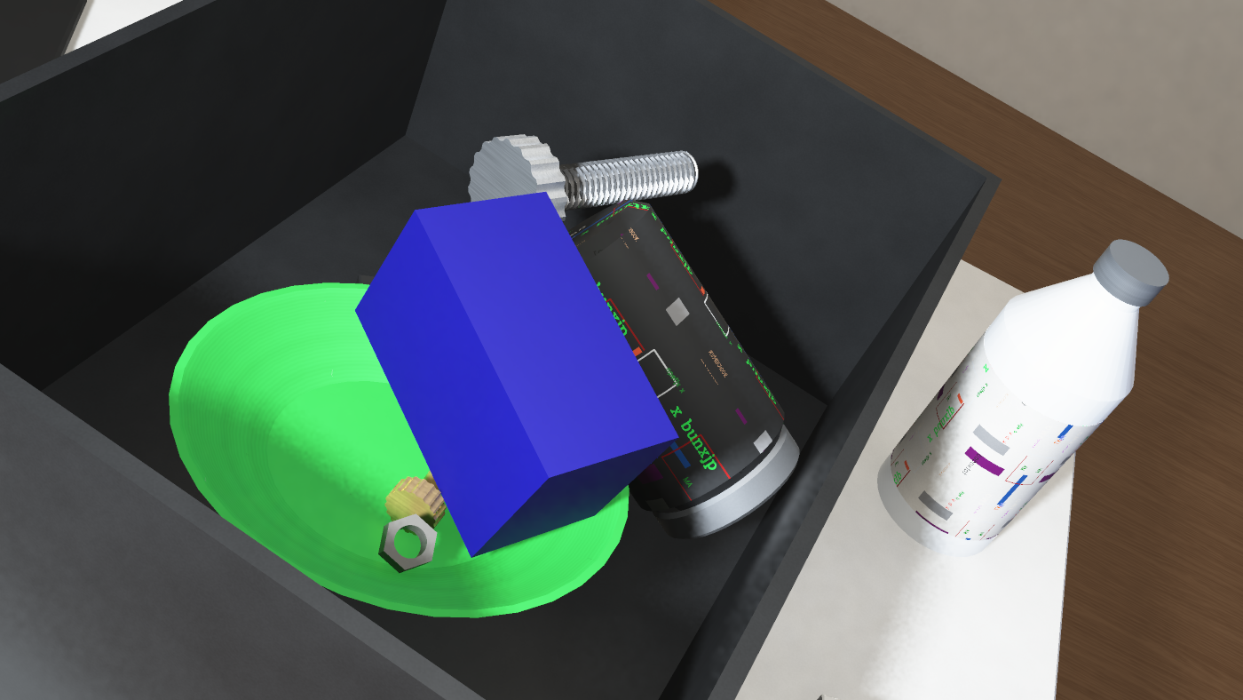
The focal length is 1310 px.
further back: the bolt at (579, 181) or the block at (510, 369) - the bolt
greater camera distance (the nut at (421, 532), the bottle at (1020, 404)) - the bottle
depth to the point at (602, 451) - 0.405 m
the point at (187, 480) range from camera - 0.548 m
